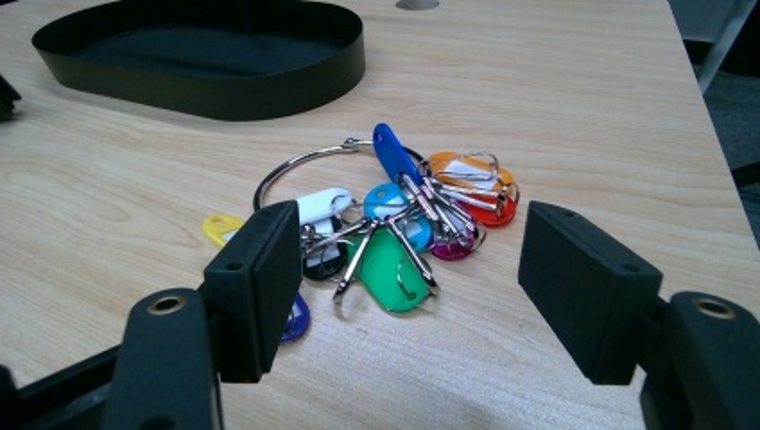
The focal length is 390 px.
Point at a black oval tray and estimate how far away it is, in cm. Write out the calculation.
Location: (233, 61)
Edges: (43, 60), (362, 60)
Span in the image = 362 - 43 = 319 px
Real span: about 24.9 cm
Distance from the camera = focal length * real span / span in the image = 390 * 24.9 / 319 = 30.4 cm
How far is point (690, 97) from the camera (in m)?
0.256
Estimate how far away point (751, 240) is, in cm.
16.6
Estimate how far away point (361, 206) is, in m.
0.178
